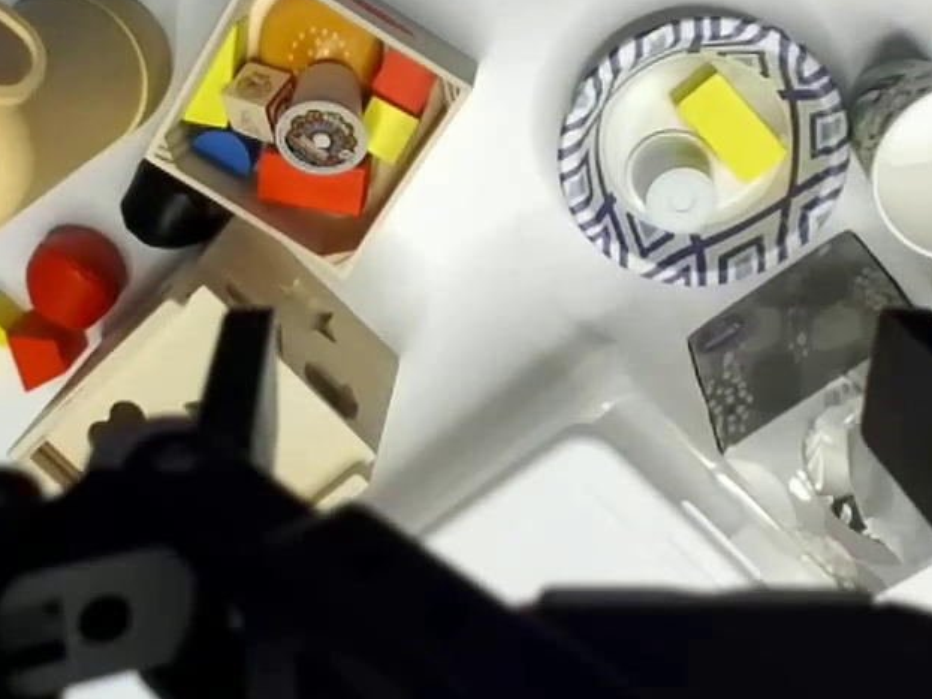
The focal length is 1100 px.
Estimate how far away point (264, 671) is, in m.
0.10
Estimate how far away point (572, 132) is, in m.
0.59
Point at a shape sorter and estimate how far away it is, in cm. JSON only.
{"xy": [165, 370], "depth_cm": 53.9}
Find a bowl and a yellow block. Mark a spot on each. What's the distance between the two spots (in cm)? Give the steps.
Bowl: pixel (591, 145), depth ≈ 61.0 cm
Yellow block: pixel (730, 124), depth ≈ 58.0 cm
Difference across the image ≈ 6.8 cm
Depth difference = 61.0 − 58.0 = 3.0 cm
Total distance = √(difference across the image² + depth difference²) = √(6.8² + 3.0²) = 7.4 cm
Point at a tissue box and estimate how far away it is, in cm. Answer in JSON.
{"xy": [789, 339], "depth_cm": 59.3}
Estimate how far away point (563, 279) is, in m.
0.65
